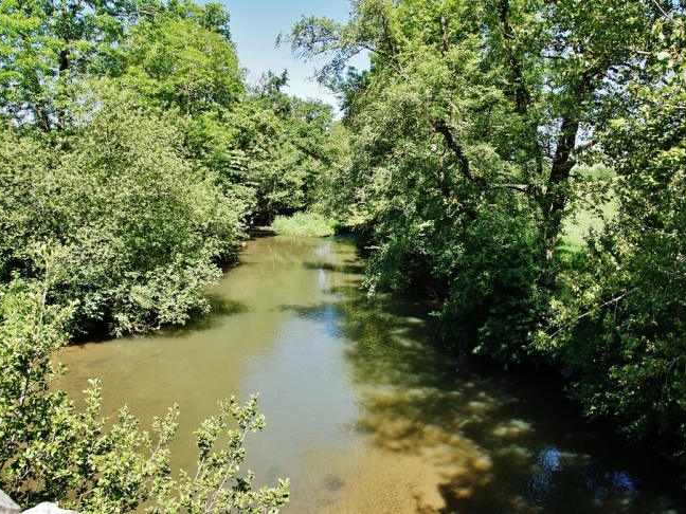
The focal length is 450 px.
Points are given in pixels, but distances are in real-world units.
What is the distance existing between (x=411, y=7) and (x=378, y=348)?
542 inches

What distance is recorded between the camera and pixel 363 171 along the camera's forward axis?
45.7ft

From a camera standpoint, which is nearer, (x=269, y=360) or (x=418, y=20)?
(x=269, y=360)

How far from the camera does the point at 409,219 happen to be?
14075mm

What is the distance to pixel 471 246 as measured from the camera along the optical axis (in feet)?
39.3

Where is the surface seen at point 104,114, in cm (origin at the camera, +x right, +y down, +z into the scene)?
(-777, -464, 1489)

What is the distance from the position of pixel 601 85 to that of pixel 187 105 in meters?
20.7

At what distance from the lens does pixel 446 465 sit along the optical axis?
873 centimetres

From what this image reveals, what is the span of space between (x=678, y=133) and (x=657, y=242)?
1251 millimetres

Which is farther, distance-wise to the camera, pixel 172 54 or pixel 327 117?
pixel 327 117

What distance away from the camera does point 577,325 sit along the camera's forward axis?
31.6ft

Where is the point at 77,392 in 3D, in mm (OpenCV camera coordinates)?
(-6527, 3351, 11276)

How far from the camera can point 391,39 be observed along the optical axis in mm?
16428

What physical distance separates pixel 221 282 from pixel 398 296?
29.7 ft

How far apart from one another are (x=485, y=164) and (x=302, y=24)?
28.2 feet

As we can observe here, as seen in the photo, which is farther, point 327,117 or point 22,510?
point 327,117

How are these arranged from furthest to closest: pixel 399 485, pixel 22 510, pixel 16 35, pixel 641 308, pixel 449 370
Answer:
1. pixel 16 35
2. pixel 449 370
3. pixel 399 485
4. pixel 641 308
5. pixel 22 510

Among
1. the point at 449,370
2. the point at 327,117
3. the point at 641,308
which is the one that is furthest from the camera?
the point at 327,117

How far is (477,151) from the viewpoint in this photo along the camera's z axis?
1149 centimetres

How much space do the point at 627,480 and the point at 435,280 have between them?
38.1 ft

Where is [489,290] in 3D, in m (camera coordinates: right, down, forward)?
(3.66, 0.83, 11.15)

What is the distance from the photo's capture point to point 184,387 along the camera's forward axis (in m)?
11.9

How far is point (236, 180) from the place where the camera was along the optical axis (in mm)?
34127
